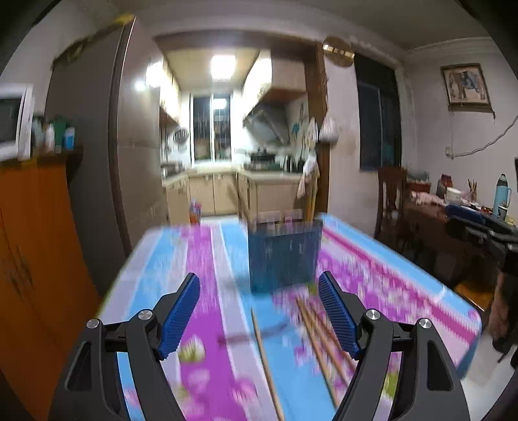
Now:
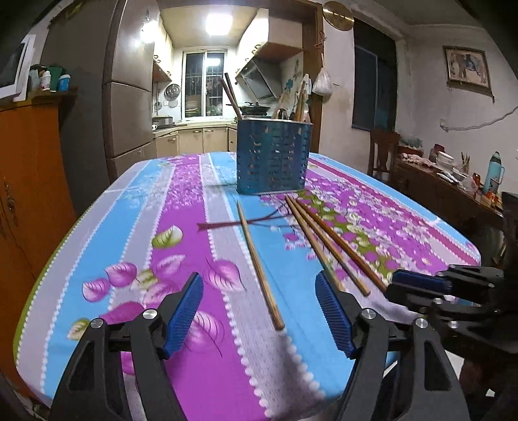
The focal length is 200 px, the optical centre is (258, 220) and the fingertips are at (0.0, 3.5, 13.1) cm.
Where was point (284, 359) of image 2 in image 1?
out of view
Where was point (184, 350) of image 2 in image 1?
out of view
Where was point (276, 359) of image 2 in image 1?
out of view
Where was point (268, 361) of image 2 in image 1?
out of view
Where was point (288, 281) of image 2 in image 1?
[298, 398]
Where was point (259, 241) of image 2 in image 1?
[272, 357]
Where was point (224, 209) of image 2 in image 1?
[240, 320]
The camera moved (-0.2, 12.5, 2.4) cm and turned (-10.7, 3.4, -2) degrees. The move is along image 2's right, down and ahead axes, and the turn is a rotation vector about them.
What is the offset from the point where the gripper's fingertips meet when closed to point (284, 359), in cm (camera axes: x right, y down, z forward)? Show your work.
In image 1: out of view, so can't triangulate
Depth: about 11.9 cm
Right of the camera: about 1.9 cm
Down from the camera: about 10.1 cm
From the fingertips = (right, down, depth) - fingertips = (1.9, 10.1, 11.9) - (0.0, 3.5, 13.1) = (1.9, 6.6, -1.2) cm
Would closing now pinch that exact spot? no
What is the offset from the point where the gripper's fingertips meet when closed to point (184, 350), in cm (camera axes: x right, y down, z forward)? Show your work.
In image 1: out of view, so can't triangulate
Depth: about 12.0 cm
Right of the camera: about -5.5 cm
Down from the camera: about 9.8 cm
From the fingertips = (right, down, depth) - fingertips = (-5.5, 9.8, 12.0) - (0.0, 3.5, 13.1) = (-5.5, 6.3, -1.1) cm
Would closing now pinch that exact spot? no
